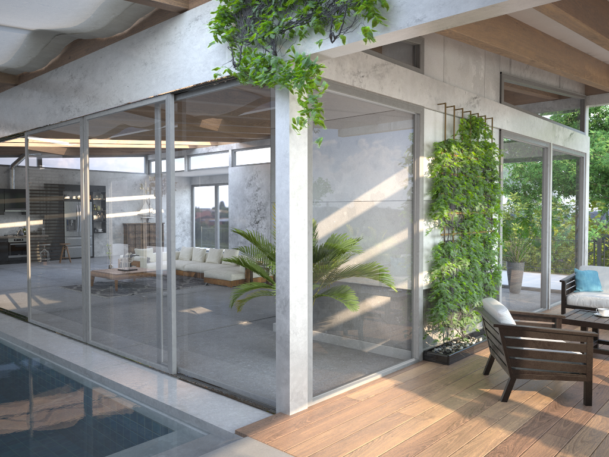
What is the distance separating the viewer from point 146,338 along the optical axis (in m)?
5.46

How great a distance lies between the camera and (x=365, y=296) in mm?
4850

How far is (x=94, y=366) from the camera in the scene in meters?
5.44

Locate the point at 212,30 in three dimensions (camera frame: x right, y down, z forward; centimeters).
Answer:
(-76, -162, 432)

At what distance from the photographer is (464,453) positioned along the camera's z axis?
11.2ft

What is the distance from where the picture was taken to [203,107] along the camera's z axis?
485 cm

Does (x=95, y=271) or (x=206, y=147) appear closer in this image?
(x=206, y=147)

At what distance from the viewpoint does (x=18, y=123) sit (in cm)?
767

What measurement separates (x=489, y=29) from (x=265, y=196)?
3.04m

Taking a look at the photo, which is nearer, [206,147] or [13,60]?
[206,147]

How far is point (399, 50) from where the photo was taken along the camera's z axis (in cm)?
519

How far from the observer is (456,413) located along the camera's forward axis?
4102 millimetres

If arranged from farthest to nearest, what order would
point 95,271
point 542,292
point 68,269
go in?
point 542,292 > point 68,269 > point 95,271

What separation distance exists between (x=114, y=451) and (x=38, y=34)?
4.89 m

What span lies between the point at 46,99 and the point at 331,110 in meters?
4.48

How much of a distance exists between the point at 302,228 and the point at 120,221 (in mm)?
2586

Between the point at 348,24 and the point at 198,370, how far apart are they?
3.34 meters

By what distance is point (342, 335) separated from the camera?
4616 millimetres

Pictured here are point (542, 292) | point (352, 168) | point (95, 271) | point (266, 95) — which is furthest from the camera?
point (542, 292)

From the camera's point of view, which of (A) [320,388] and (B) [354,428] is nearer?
(B) [354,428]

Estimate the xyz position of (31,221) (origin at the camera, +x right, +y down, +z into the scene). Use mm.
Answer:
(-3867, -105, 7463)

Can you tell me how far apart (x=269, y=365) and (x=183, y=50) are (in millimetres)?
2943

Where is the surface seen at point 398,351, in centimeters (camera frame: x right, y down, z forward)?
(95, 123, 529)
